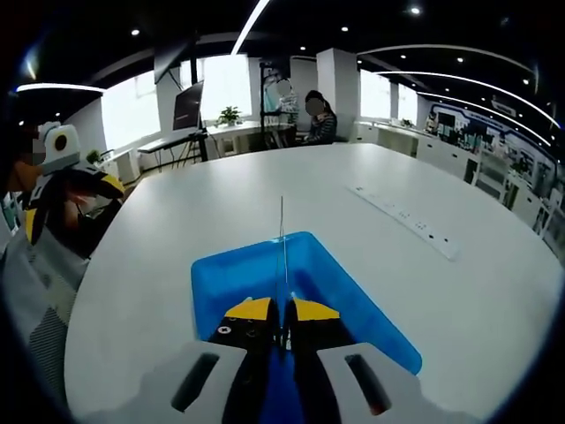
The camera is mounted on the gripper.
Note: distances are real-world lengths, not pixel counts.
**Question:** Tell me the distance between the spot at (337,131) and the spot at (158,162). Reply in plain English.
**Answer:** Measured point to point, the spot at (337,131) and the spot at (158,162) are 3.980 m apart.

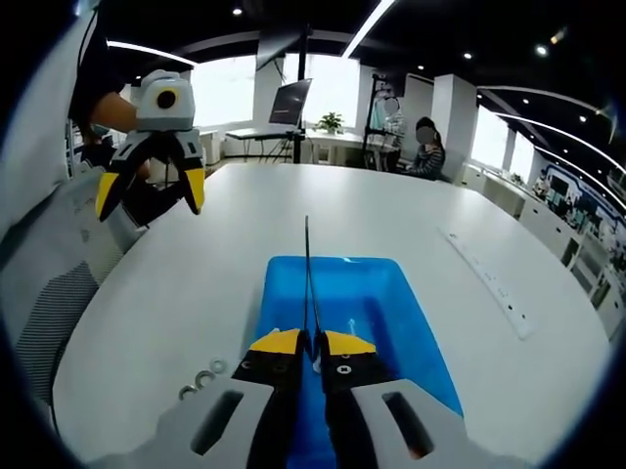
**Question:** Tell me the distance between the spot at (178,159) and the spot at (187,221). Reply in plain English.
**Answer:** Measured point to point, the spot at (178,159) and the spot at (187,221) are 0.185 m apart.

